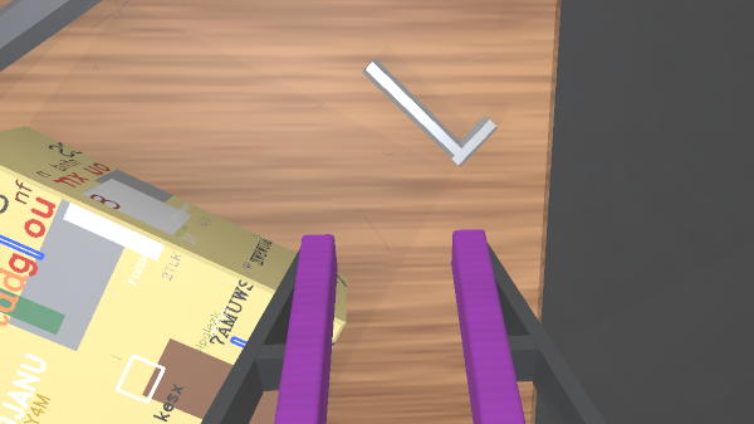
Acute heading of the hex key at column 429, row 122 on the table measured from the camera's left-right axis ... 43 deg
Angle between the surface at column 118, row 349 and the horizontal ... 0 deg
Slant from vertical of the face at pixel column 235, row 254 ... 0 deg
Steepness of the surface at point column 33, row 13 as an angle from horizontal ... 0 deg
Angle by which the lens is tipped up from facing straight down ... 15 deg
